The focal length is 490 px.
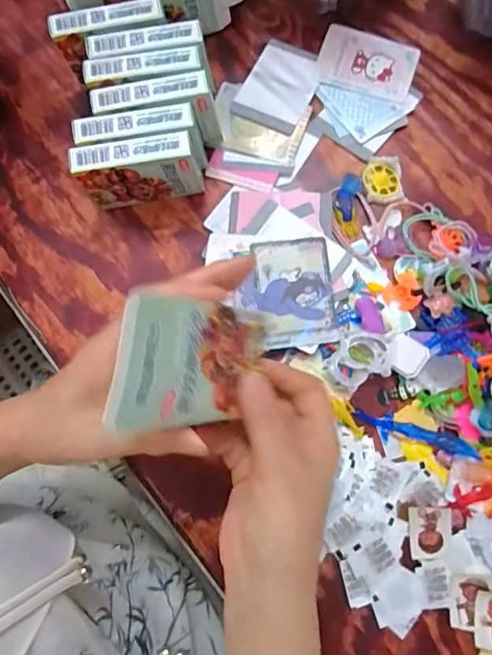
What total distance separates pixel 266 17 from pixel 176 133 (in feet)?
0.63

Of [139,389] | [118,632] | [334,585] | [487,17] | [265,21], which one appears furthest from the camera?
[265,21]

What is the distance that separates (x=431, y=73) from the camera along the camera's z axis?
1.434 feet

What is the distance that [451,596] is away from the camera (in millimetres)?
349

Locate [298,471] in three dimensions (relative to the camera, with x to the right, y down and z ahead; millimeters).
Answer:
(30, 79, 269)

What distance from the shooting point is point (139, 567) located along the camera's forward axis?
1.240 feet

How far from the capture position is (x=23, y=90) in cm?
46.3

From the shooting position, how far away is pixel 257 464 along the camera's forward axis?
10.85 inches

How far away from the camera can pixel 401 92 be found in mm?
427

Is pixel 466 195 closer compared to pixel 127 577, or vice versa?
pixel 127 577

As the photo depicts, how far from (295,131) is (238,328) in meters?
0.23

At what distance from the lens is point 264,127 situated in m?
0.43

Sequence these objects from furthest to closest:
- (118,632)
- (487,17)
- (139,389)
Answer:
1. (487,17)
2. (118,632)
3. (139,389)

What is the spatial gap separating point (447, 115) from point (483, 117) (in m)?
0.03

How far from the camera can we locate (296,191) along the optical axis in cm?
41.5

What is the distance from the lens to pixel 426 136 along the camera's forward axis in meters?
0.42

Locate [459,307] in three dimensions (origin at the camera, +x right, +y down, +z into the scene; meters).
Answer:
(0.169, -0.016, 0.373)

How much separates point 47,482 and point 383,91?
0.46 metres

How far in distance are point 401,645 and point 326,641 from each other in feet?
0.18

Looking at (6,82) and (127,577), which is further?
(6,82)

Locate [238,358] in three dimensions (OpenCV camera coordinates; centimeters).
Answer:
(-0.4, 1.8, 29.0)

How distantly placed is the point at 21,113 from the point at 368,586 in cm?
49.2

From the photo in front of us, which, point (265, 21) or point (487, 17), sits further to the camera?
point (265, 21)
